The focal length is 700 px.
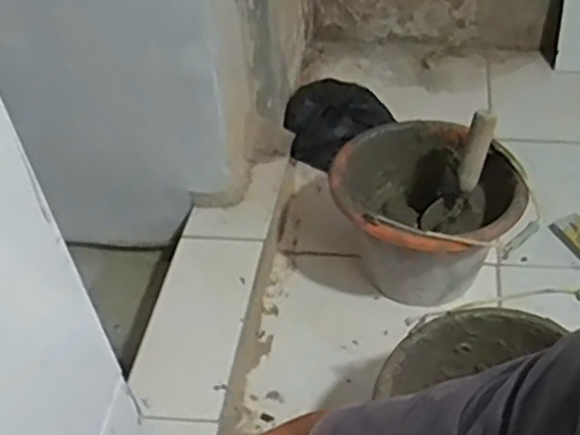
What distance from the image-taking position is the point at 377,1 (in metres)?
1.60

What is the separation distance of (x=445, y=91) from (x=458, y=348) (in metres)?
0.80

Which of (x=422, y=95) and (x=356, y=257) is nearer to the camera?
(x=356, y=257)

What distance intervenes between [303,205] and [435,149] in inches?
10.82

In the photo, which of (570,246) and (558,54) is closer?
(570,246)

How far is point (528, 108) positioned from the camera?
4.796ft

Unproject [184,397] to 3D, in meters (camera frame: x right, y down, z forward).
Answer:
(-0.144, 0.251, 0.991)

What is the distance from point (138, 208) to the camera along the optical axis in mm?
1311

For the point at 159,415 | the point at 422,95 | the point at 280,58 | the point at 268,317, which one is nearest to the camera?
the point at 159,415

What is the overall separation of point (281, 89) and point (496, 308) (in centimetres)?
67.7

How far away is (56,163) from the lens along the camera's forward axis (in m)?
1.26

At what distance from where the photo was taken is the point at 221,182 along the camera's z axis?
50.03 inches

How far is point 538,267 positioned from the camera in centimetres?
114.9

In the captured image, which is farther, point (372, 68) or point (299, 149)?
point (372, 68)

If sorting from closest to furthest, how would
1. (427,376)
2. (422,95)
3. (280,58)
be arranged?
1. (427,376)
2. (280,58)
3. (422,95)

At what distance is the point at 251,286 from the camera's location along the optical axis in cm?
114.8

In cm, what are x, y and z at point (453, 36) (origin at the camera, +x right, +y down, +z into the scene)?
(38.0, -41.5, 161.4)

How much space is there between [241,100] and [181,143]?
13.1cm

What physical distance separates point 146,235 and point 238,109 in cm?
29.6

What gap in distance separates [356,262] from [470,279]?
205 millimetres

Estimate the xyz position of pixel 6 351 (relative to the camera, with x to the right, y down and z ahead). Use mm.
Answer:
(-182, 88, 477)

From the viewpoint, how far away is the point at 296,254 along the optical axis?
1206 millimetres

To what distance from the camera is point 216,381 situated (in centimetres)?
101.1
